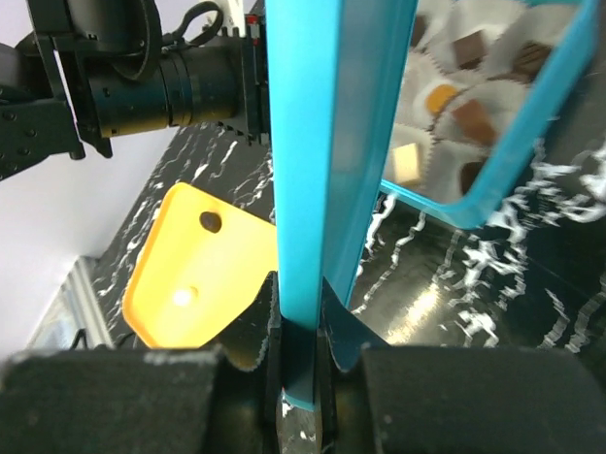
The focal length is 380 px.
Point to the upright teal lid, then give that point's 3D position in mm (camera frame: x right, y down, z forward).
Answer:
(319,141), at (3, -16, 70)

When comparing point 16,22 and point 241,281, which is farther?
point 16,22

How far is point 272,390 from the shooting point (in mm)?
76

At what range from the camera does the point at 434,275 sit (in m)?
0.321

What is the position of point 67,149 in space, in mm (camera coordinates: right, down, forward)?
(-152, -50, 245)

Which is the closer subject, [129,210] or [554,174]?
[554,174]

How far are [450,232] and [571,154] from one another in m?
0.105

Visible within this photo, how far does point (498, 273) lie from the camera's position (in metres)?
0.293

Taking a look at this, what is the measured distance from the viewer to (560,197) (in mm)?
280

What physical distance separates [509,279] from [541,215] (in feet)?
0.177

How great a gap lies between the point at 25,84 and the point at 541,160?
35.8cm

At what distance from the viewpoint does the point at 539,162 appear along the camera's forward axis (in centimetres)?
29.5

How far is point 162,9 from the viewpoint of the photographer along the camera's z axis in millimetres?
571

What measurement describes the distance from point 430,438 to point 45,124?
0.272 metres

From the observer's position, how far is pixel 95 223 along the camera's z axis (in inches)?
27.84

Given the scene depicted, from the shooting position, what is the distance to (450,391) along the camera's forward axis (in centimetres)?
3.1

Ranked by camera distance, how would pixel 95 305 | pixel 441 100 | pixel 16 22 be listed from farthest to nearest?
1. pixel 95 305
2. pixel 16 22
3. pixel 441 100

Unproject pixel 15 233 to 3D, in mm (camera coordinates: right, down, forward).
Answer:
(-486, 11, 635)
